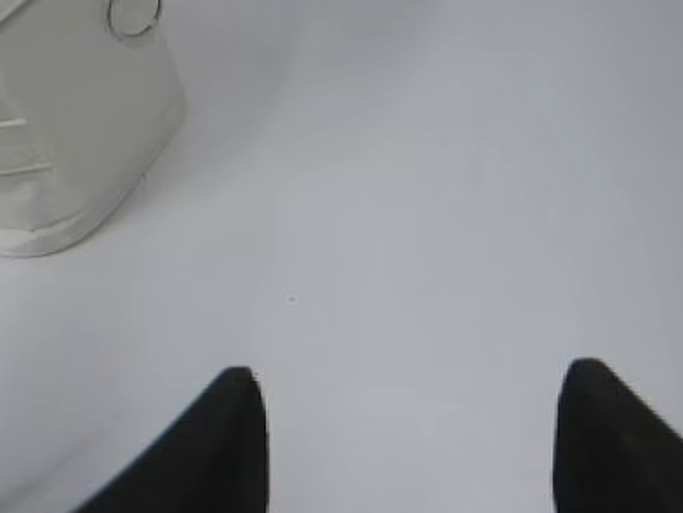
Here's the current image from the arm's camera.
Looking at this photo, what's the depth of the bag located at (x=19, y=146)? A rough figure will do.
366 millimetres.
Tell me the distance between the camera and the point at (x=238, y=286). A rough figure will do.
392 millimetres.
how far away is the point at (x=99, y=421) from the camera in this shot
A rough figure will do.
361 millimetres.
